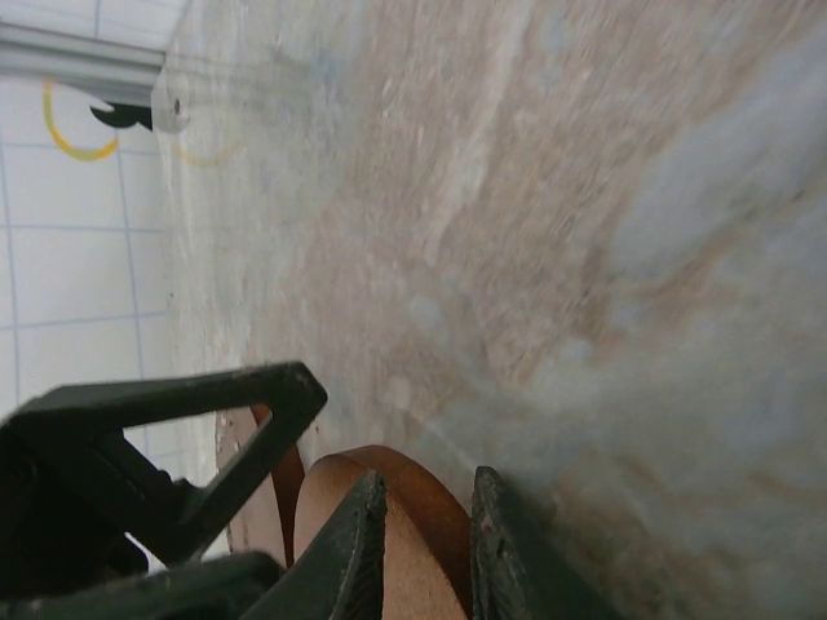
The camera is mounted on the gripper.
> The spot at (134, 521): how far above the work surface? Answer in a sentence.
Measured up from the work surface, the spot at (134, 521) is at 5.6 cm.
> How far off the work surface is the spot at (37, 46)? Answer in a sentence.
Relative to the work surface, the height of the spot at (37, 46) is 8.2 cm.
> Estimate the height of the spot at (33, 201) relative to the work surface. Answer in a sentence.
Relative to the work surface, the height of the spot at (33, 201) is 9.7 cm.
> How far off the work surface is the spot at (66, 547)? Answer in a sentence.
Relative to the work surface, the height of the spot at (66, 547) is 7.2 cm.
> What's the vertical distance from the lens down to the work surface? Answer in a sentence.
The lens's height over the work surface is 6.1 cm.
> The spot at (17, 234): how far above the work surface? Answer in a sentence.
Relative to the work surface, the height of the spot at (17, 234) is 11.2 cm.
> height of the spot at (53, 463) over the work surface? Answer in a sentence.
Measured up from the work surface, the spot at (53, 463) is at 7.3 cm.
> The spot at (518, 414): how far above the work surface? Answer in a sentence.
The spot at (518, 414) is 0.0 cm above the work surface.
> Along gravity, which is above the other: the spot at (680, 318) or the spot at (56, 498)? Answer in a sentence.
Of the spot at (680, 318) and the spot at (56, 498), the spot at (56, 498) is higher.
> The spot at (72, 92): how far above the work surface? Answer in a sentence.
Measured up from the work surface, the spot at (72, 92) is at 6.0 cm.
